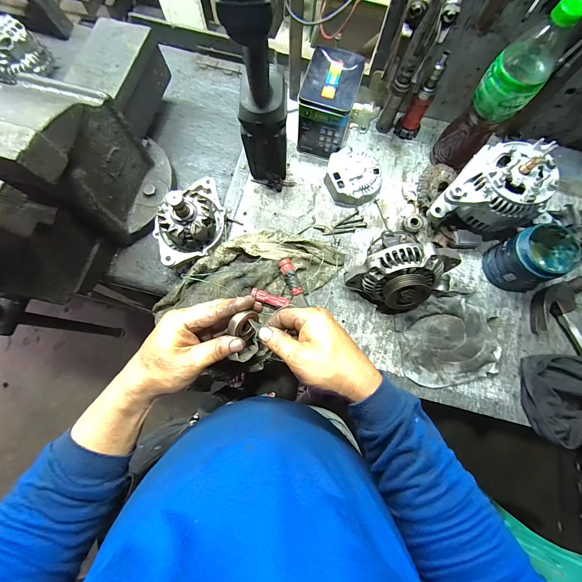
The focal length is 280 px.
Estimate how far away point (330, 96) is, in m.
0.498
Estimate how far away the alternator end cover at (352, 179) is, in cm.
55.9
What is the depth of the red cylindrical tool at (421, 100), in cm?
53.6
